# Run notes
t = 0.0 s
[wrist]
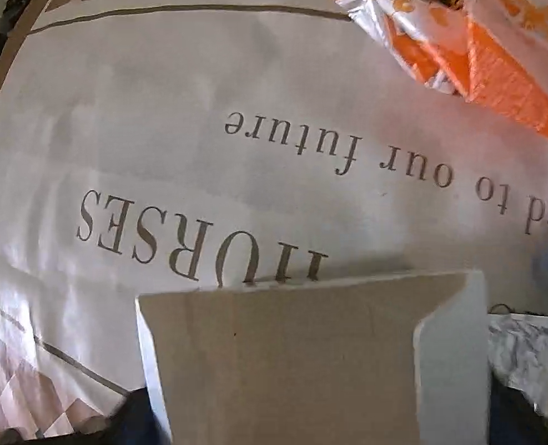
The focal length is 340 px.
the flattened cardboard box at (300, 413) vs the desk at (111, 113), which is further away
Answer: It would be the desk.
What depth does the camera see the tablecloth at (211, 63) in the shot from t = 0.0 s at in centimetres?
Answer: I'd say 14.4 centimetres.
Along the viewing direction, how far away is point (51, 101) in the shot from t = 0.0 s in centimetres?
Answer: Estimated at 16.7 centimetres.
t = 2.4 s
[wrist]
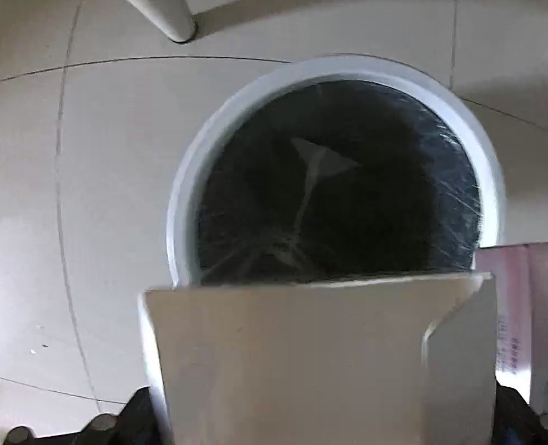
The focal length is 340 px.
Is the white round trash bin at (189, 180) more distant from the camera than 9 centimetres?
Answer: Yep.
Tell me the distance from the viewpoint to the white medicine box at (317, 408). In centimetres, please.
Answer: 7.0 centimetres from the camera.
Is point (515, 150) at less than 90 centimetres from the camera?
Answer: Yep.
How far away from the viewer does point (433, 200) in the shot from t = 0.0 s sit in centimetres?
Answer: Roughly 11.7 centimetres.
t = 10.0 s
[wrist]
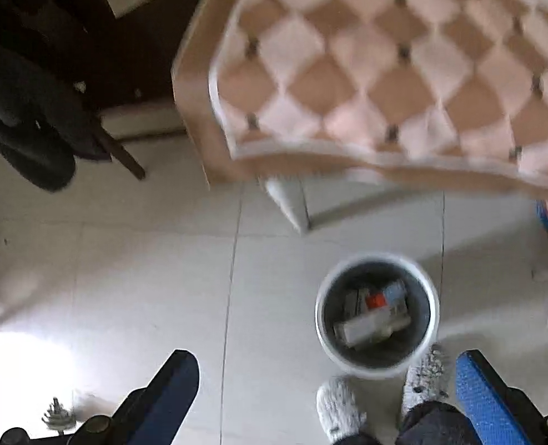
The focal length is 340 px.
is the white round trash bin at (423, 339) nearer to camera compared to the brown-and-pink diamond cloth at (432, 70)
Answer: Nope.
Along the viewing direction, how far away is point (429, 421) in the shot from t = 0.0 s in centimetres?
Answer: Maybe 6.4 centimetres.
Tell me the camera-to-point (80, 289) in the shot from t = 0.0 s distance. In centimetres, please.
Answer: It's about 14.5 centimetres away.
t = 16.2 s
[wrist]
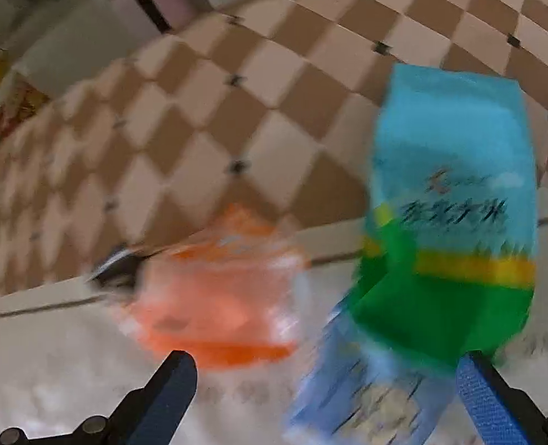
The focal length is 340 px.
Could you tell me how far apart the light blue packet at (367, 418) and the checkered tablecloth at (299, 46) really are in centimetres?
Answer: Around 25.3 centimetres.
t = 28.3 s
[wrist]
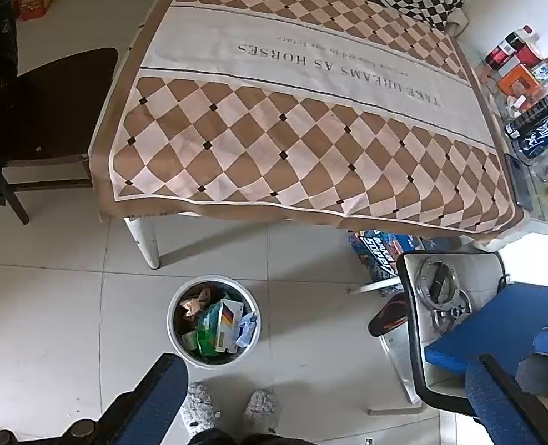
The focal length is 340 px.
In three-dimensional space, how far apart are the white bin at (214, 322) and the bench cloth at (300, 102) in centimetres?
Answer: roughly 58.2 centimetres
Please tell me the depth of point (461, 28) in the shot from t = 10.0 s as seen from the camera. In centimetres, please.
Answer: Estimated at 21.8 centimetres.
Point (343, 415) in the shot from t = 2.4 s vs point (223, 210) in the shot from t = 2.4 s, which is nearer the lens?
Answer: Looks like point (343, 415) in the shot from t = 2.4 s.
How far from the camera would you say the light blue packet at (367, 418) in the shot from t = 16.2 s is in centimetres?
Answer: It's about 13.8 centimetres away.
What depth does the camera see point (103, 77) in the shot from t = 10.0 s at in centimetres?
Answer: Approximately 67.6 centimetres.
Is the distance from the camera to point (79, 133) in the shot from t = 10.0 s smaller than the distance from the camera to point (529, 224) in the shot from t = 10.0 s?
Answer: Yep.
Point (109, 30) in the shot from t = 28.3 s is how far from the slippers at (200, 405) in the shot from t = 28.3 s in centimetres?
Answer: That's roughly 178.3 centimetres.
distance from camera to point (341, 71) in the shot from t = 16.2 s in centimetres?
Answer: It's about 22.0 centimetres away.
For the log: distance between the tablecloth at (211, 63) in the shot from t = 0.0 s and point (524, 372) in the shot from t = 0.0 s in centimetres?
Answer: ~18.6 centimetres
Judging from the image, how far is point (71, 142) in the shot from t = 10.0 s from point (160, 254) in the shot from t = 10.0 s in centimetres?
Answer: About 43.8 centimetres, straight-line.
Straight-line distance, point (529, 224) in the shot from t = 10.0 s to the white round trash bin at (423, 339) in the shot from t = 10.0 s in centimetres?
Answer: ~59.3 centimetres
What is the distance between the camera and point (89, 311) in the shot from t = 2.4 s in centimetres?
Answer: Its depth is about 49.4 centimetres.
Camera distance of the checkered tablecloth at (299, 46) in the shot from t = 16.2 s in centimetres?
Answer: I'd estimate 23.8 centimetres.
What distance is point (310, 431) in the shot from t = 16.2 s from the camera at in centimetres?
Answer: The camera is 14.4 centimetres from point (310, 431) in the shot from t = 16.2 s.
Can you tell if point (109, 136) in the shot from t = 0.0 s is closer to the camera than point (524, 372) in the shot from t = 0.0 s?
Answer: Nope.
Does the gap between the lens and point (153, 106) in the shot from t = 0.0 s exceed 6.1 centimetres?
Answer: Yep.
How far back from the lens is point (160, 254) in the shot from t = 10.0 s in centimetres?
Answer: Point (160, 254) in the shot from t = 10.0 s sits about 98.8 centimetres away.
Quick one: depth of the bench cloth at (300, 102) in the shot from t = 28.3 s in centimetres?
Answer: Depth: 57.2 centimetres.
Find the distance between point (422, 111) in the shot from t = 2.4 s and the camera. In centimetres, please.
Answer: Roughly 21.2 centimetres.
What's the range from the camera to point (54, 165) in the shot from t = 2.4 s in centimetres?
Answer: About 44.1 centimetres.
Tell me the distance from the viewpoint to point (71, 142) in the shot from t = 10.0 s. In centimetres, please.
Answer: I'd estimate 68.8 centimetres.
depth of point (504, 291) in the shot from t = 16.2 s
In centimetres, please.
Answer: The depth is 11.8 centimetres.
